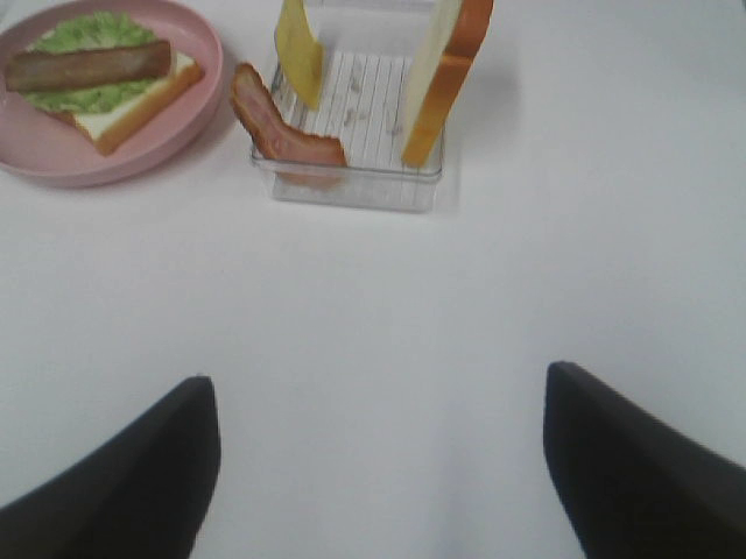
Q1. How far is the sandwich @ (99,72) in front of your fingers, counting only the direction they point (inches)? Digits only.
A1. 15

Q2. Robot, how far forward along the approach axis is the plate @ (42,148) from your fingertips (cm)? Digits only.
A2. 36

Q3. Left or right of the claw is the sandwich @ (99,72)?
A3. left

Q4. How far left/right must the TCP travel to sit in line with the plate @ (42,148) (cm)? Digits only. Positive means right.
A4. -25

